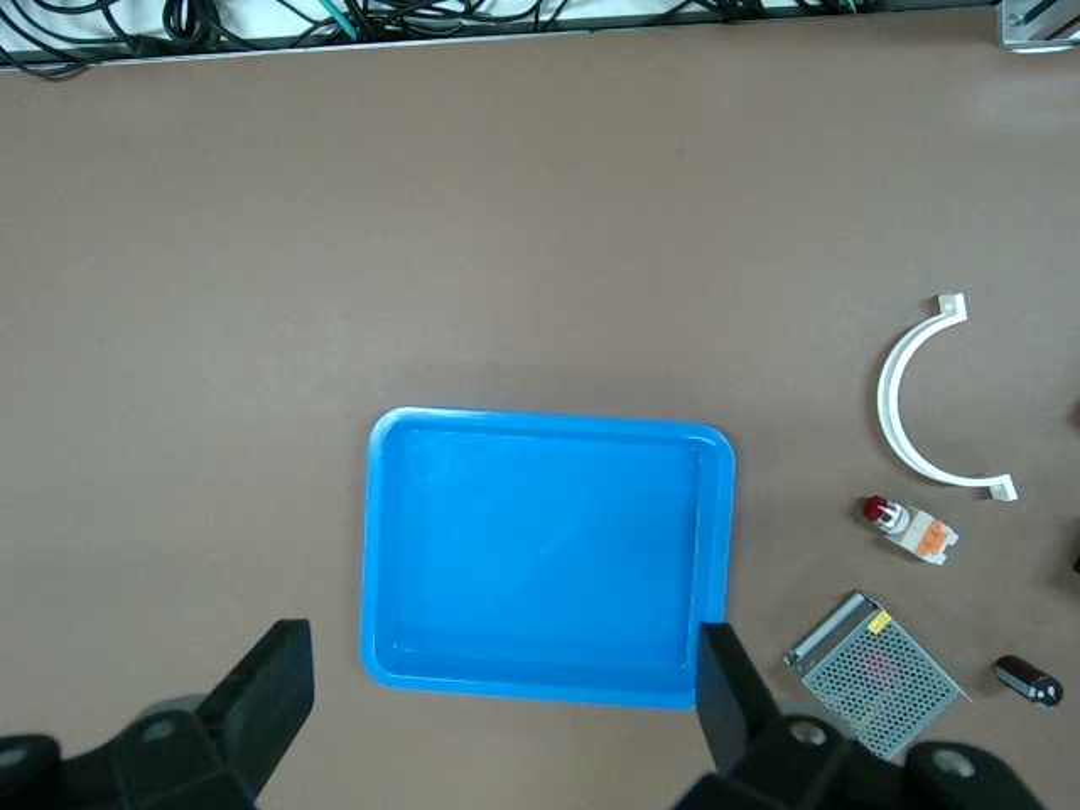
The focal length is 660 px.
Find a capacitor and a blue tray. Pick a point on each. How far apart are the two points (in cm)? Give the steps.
Capacitor: at (1021, 675), depth ≈ 59.5 cm
Blue tray: at (545, 552), depth ≈ 62.9 cm
Gap in the image plane ≈ 44.9 cm
Depth gap = 62.9 − 59.5 = 3.4 cm
Distance = √(gap in the image plane² + depth gap²) = √(44.9² + 3.4²) = 45.0 cm
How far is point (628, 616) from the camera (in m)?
0.629
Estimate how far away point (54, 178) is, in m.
0.632
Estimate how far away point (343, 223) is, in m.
0.627
